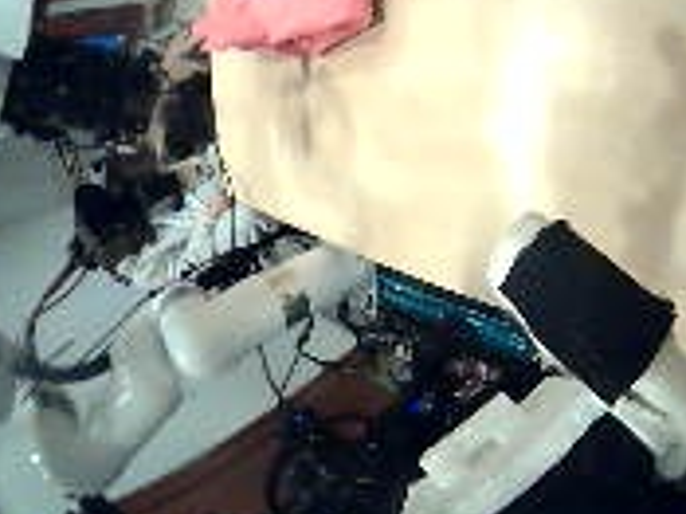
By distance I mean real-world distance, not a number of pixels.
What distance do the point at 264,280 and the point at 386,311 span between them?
0.225 metres

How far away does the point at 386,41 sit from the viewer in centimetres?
25.6

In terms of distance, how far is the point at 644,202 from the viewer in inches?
5.77

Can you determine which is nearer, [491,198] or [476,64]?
[476,64]

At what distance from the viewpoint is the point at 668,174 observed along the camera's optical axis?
0.408 ft

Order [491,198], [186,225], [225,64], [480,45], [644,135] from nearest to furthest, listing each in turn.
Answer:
1. [644,135]
2. [480,45]
3. [491,198]
4. [225,64]
5. [186,225]

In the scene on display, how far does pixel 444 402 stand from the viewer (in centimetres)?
65.0

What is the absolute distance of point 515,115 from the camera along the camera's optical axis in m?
0.197

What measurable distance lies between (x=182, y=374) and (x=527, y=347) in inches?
17.64

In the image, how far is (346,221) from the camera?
43.3 cm

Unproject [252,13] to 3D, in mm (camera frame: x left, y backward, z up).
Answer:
(138, -306, 306)

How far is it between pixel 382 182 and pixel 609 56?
270 mm

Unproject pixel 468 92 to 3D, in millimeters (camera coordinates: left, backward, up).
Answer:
(-109, -218, 144)

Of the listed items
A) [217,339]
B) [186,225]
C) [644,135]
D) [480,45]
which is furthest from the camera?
[186,225]

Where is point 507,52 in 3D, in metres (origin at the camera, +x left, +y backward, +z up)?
(-0.129, -0.176, 0.162)

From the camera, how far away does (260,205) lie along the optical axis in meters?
0.656

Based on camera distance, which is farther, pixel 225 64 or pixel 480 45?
pixel 225 64

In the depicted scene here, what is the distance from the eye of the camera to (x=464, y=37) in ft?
0.640

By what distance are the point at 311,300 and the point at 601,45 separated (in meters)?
0.456

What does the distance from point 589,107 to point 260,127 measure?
0.528 meters

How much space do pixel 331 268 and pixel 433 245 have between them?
195 millimetres

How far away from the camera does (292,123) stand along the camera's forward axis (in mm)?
443

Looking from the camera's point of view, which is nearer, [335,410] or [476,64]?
[476,64]
